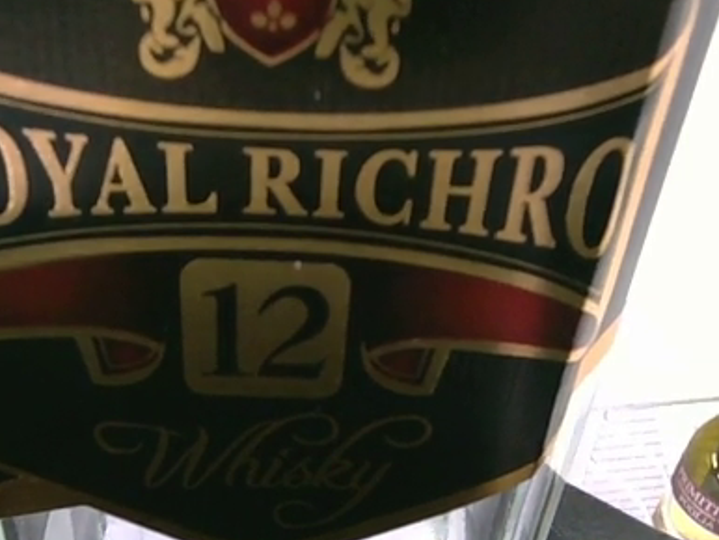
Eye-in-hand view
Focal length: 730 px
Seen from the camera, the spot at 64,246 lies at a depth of 0.056 m.
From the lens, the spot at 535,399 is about 0.068 m away.
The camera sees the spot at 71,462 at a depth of 0.063 m.
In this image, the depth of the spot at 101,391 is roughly 0.061 m.
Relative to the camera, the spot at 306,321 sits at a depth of 0.061 m.
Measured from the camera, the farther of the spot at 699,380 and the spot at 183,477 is the spot at 699,380.
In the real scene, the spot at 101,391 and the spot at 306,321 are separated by 0.019 m, point to point.
